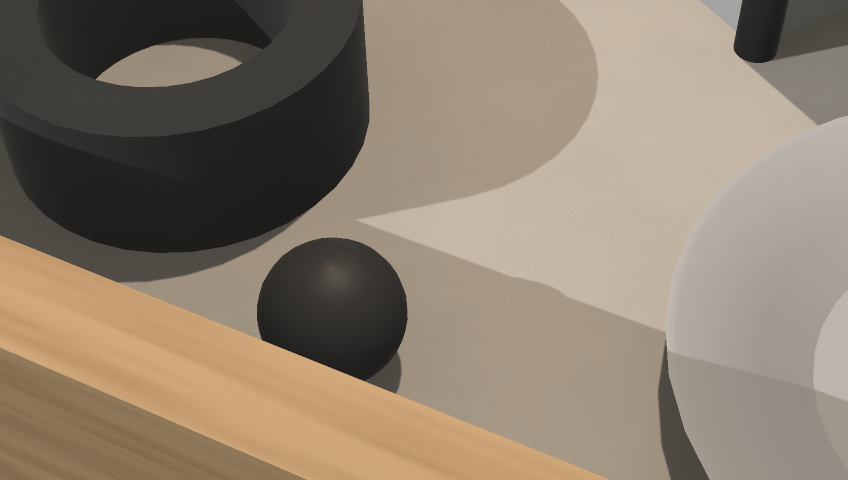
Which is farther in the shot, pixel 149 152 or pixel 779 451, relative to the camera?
pixel 149 152

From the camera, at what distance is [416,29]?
0.474m

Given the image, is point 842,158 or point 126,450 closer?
point 126,450

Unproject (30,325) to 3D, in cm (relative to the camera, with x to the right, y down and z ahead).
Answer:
(-6.6, 1.4, 23.5)

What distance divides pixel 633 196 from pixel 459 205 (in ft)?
0.173

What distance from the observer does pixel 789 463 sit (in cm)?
34.7

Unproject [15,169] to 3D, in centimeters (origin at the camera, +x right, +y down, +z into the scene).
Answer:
(-12.4, -2.1, 42.3)

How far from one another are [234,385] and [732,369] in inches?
6.92

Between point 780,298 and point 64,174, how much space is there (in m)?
0.203

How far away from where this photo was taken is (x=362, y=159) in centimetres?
43.4

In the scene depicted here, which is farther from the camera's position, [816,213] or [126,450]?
[816,213]

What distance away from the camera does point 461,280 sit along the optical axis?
0.402 meters

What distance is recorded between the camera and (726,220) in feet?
1.274

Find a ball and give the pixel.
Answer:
(334, 306)

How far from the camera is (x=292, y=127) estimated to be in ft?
1.288

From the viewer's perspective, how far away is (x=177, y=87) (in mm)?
387

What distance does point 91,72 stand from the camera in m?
0.457

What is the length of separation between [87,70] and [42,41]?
0.178 ft
